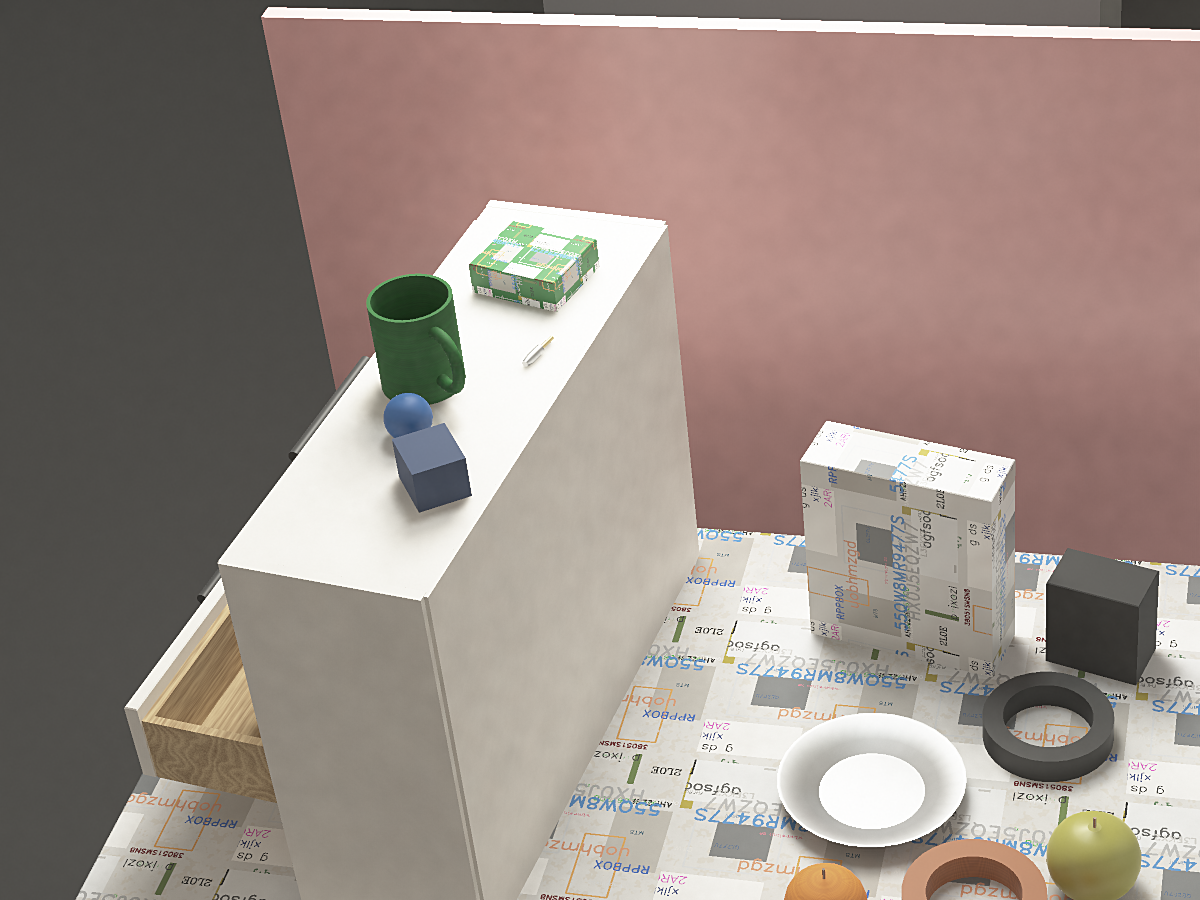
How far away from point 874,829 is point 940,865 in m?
0.081

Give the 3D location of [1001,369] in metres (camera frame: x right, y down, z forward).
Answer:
(0.391, -0.078, 2.440)

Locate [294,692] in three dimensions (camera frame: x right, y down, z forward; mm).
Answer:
(-232, 184, 1907)

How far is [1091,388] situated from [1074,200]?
21.3 centimetres

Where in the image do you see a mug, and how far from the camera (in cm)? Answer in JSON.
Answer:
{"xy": [416, 337], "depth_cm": 194.4}

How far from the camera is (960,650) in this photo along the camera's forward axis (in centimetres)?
220.4

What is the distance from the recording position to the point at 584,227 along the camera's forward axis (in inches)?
85.44

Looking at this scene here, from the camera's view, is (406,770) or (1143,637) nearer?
(406,770)

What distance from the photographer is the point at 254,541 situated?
73.47 inches

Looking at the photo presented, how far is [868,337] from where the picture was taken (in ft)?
8.053

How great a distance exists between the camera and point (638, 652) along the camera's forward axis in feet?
7.395

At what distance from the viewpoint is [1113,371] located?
241.1cm

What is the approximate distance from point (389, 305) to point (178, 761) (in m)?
0.411

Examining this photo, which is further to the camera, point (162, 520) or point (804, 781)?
point (162, 520)

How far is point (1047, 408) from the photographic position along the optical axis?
2.456 m

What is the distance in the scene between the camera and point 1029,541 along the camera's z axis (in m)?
2.562

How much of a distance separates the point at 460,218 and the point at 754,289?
300 mm

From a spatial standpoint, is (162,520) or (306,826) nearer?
(306,826)
